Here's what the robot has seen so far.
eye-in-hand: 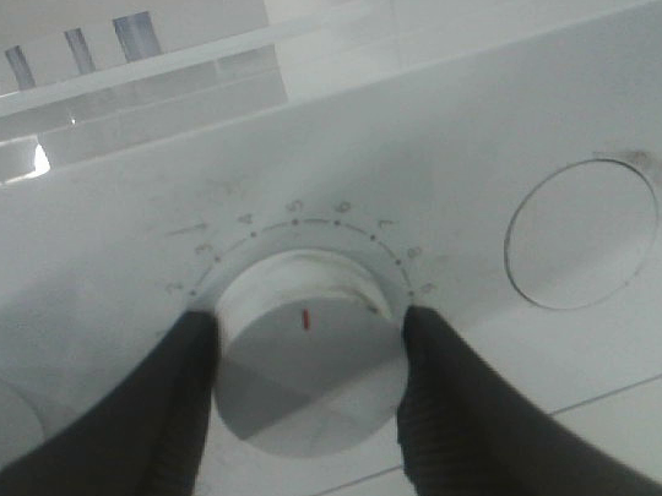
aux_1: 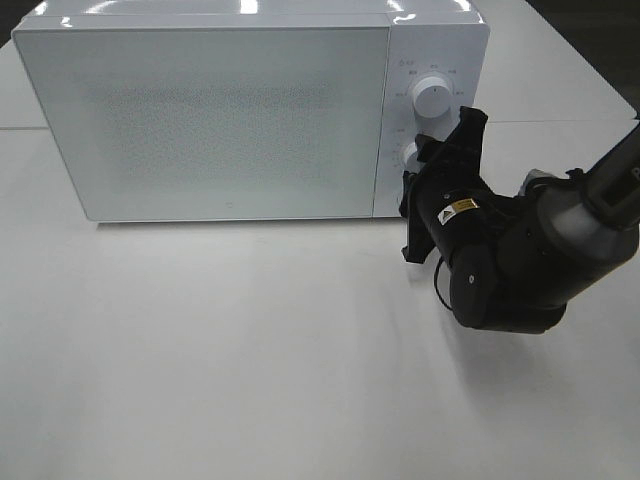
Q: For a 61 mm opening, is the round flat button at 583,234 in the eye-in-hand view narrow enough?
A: yep
